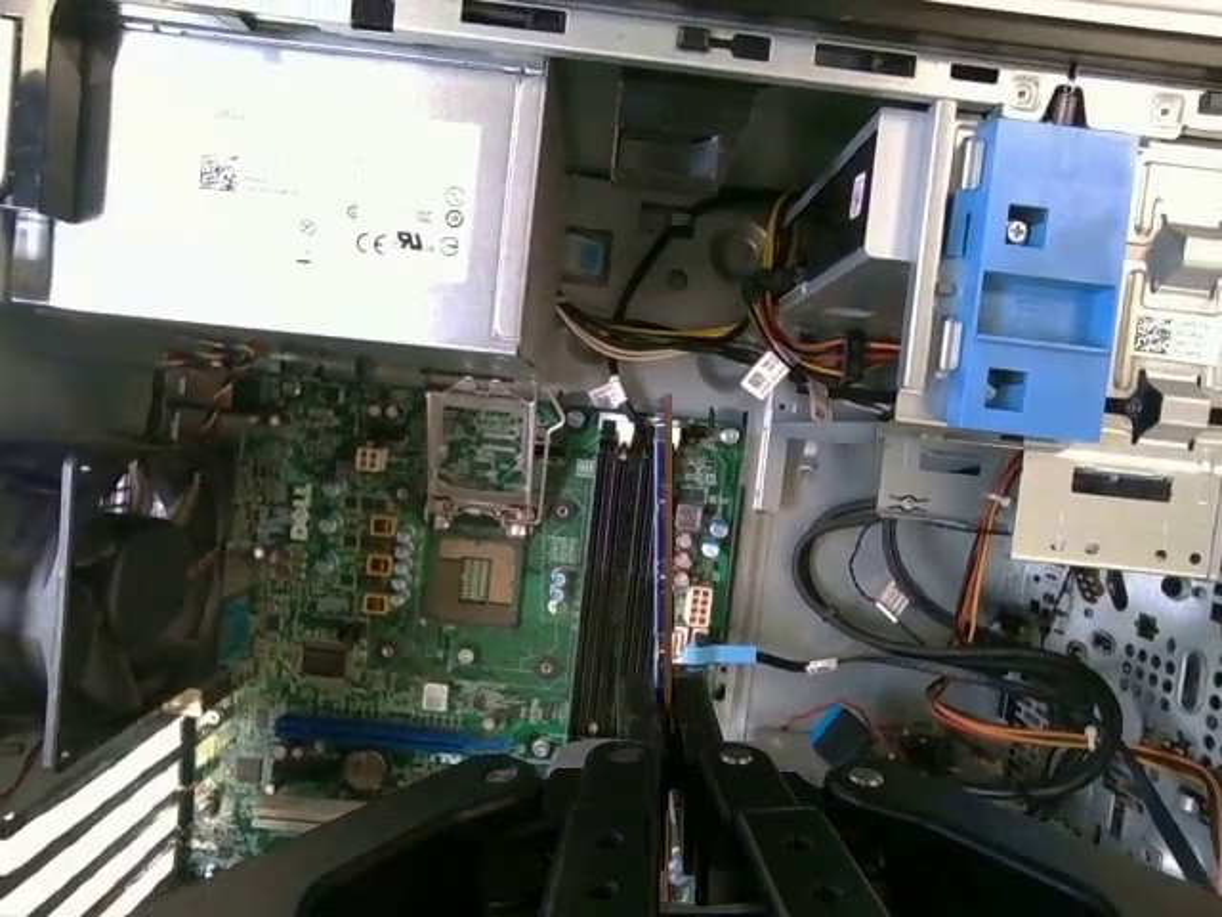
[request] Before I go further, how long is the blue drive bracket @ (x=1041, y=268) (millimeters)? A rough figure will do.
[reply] About 82 mm, I think.
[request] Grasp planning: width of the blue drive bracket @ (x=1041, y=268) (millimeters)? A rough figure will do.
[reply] Close to 46 mm.
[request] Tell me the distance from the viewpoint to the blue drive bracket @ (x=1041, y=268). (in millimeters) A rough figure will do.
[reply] That's 199 mm.
